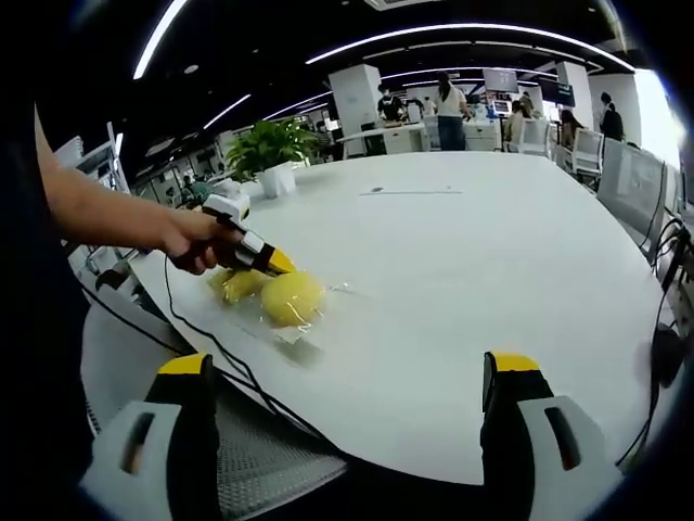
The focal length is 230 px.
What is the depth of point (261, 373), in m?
0.23
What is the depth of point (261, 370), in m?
0.24
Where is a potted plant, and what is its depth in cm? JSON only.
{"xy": [271, 152], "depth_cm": 76.9}
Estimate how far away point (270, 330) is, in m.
0.29
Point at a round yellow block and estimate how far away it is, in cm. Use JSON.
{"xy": [291, 297], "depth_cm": 27.3}
